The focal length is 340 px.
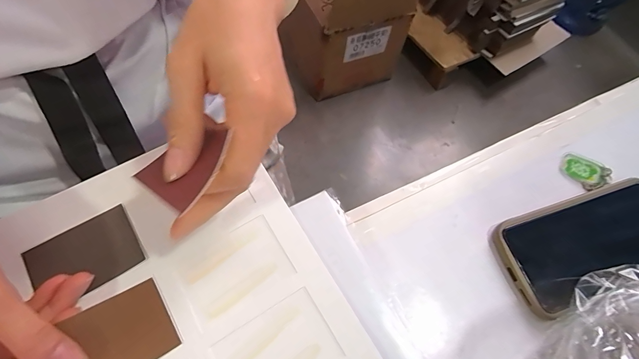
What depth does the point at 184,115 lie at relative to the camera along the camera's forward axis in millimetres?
185

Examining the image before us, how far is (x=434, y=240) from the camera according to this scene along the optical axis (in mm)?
292

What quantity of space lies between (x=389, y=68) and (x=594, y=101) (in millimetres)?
1006

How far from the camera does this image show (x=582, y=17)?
1538mm

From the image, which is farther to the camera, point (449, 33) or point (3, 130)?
point (449, 33)

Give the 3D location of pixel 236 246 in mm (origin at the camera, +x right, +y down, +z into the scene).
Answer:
(-59, 48, 246)

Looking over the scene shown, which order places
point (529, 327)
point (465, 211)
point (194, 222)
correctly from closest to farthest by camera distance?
point (194, 222), point (529, 327), point (465, 211)

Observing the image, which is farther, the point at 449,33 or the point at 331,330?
the point at 449,33

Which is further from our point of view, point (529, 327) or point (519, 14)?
point (519, 14)

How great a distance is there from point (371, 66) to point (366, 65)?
2.3 centimetres

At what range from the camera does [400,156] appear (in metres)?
1.230

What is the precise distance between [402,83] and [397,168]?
396 mm

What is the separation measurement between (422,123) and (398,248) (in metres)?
1.108

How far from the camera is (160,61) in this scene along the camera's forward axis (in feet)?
1.024

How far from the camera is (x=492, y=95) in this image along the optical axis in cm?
135.2

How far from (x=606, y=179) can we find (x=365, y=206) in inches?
9.36

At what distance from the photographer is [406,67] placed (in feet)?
4.690

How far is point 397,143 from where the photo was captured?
125.1 centimetres

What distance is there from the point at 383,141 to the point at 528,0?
2.188 feet

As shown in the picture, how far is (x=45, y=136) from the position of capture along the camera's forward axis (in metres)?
0.285

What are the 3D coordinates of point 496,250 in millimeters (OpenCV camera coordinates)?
(148, 60, 288)

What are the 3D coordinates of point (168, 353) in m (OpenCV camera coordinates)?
(-0.094, 0.107, 0.212)

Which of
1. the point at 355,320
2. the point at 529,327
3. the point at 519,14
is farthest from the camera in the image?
the point at 519,14
